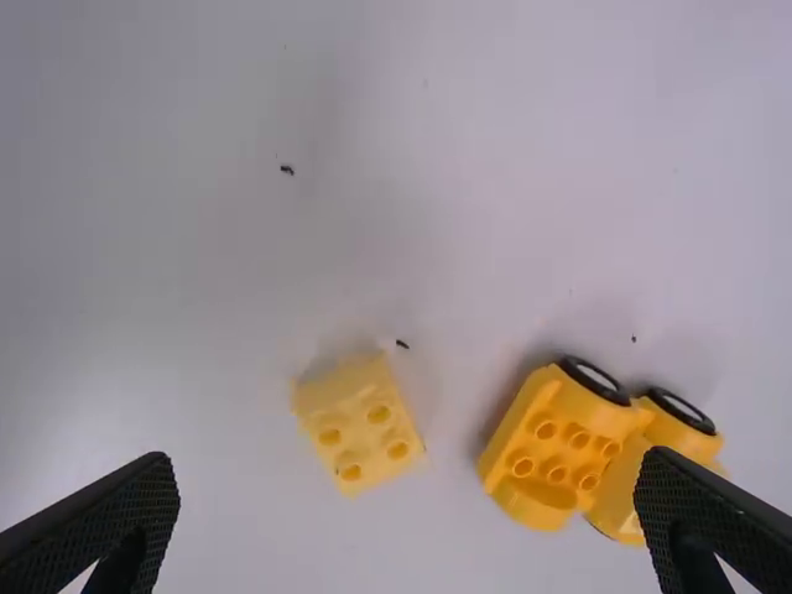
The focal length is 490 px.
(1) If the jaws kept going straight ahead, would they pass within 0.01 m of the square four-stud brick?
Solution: No
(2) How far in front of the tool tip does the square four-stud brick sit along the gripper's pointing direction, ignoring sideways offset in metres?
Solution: 0.046 m
